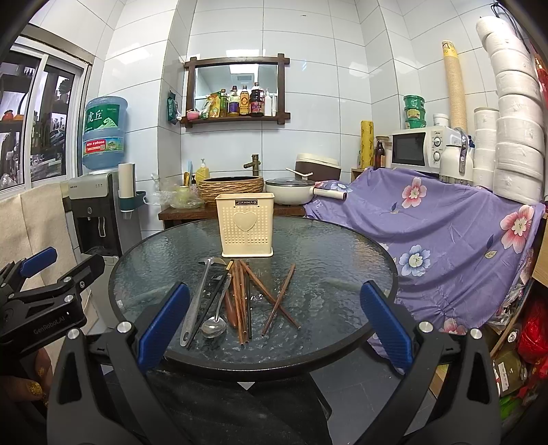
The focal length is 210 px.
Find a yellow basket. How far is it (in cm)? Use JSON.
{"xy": [244, 214], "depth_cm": 51.1}
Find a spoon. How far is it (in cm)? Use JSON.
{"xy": [214, 326], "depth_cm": 27.4}
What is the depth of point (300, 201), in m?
1.130
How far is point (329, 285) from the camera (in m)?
0.411
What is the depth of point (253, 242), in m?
0.537
